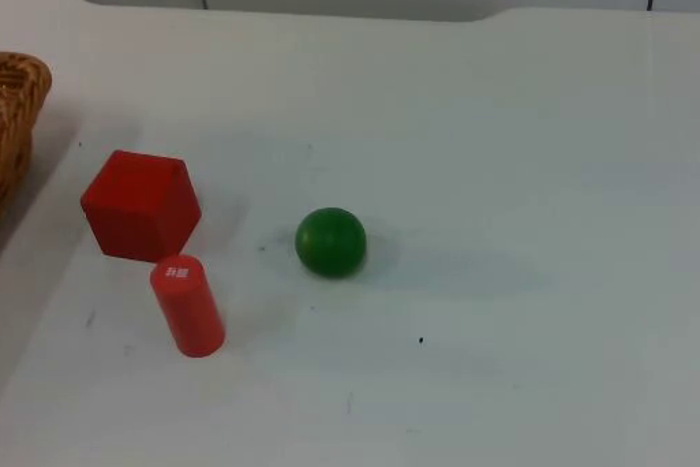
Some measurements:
Operator: Cropping steadily from the right border, which object starts losing pixels first: the green ball at (329, 235) or the red cube at (138, 204)?
A. the red cube B. the green ball
Robot: B
Operator: Which side of the red cylinder at (178, 280) would I tap, left or right as seen in the image, to move it closer to the green ball at (329, 235)?
A. right B. left
Robot: B
Operator: In which direction, right or left, would the basket at (21, 75) travel across the frame if it were taken away from the middle?
A. left B. right
Robot: A
